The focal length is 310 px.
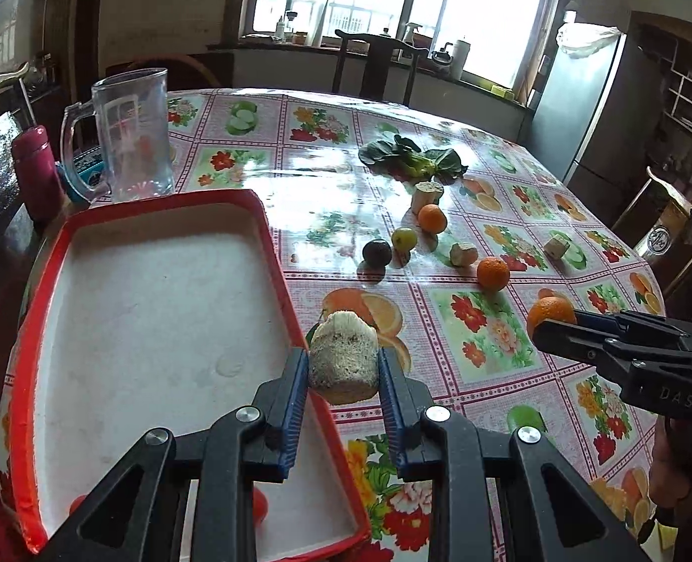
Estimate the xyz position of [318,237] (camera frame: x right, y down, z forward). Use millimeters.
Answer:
(-27, -42, 297)

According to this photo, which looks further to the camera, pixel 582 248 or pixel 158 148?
pixel 582 248

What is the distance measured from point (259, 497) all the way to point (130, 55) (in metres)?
1.97

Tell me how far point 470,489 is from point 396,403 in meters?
0.04

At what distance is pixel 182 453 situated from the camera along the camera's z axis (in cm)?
6.4

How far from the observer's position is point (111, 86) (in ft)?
0.56

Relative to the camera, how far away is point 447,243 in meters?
0.34

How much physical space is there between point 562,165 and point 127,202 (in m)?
1.80

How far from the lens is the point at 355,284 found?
264mm

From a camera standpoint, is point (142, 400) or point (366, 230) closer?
point (142, 400)

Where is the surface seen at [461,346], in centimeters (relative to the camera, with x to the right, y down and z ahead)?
(9.6, 5.4, 23.8)

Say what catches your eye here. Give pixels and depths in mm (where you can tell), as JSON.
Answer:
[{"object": "clear plastic jug", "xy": [130, 134]}, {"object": "red bottle", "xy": [38, 169]}, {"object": "red-rimmed white tray", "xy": [157, 309], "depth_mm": 202}]

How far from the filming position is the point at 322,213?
326 mm

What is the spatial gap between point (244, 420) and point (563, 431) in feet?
0.85

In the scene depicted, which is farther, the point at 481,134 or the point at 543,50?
the point at 543,50

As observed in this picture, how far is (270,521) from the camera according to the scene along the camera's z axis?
0.413 ft

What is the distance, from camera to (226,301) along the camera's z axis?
0.22 m

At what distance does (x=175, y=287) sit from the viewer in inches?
8.62
